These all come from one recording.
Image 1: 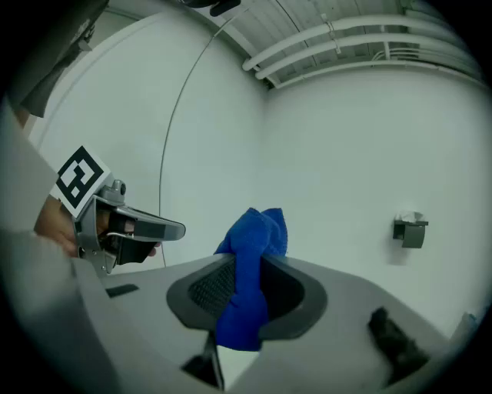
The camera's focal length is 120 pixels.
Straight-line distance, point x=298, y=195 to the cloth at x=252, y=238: 29.4 inches.
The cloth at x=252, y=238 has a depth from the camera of 3.9 inches.
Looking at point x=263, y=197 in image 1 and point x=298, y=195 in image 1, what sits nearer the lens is point x=298, y=195 in image 1.
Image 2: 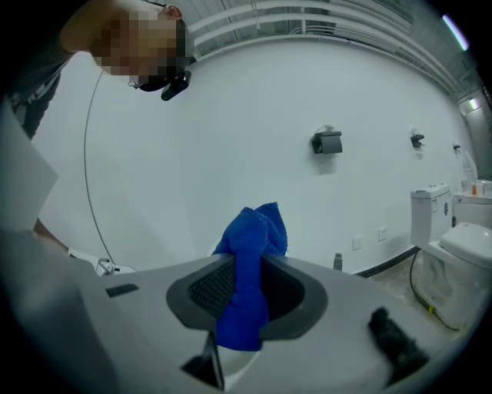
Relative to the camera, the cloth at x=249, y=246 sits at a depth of 3.9 inches.
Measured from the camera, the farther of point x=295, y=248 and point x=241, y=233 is point x=295, y=248.
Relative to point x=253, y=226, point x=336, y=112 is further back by 20.6 inches.
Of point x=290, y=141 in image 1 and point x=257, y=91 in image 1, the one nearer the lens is point x=290, y=141 in image 1.
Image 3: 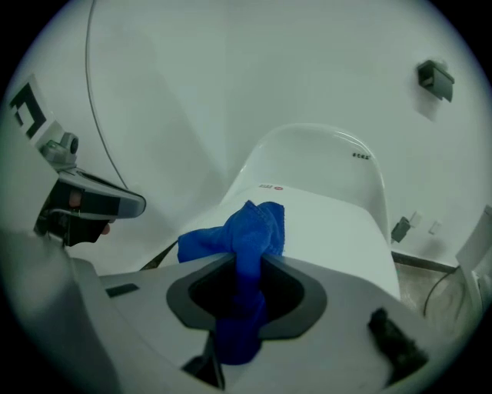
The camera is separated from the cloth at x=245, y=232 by 4.1 inches.
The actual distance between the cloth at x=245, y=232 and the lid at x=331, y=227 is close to 6.8 inches.
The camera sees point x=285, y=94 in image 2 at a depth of 28.1 inches.
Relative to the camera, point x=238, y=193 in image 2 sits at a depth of 31.8 inches.
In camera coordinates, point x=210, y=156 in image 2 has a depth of 33.5 inches.
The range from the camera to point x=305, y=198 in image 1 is 28.6 inches.
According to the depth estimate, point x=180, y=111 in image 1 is 22.2 inches from the camera.
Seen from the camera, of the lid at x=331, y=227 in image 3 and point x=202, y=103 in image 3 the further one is point x=202, y=103 in image 3.
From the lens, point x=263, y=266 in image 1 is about 3.6 inches away.
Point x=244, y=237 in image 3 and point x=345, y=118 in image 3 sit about 24.7 inches from each other.
